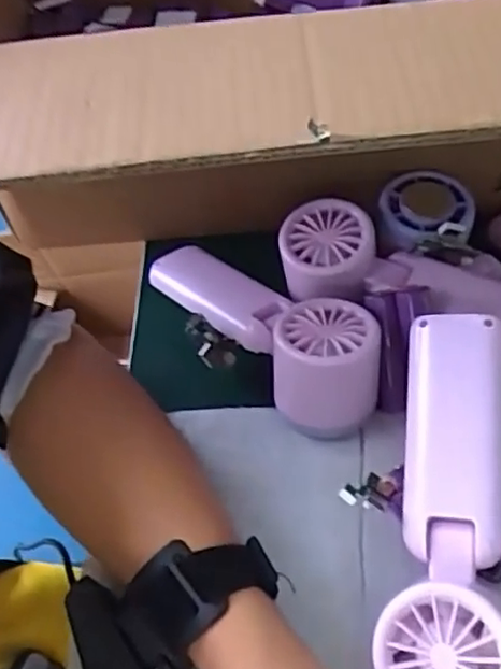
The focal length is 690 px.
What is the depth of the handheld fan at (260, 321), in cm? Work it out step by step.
Edge pixels: (182, 246), (361, 426)
Real size ≈ 14.2 cm
Apparent size = sqrt((361 - 182)^2 + (426 - 246)^2) = 254 px
Distance from the camera = focal length * real size / apparent size = 690 * 14.2 / 254 = 38.6 cm
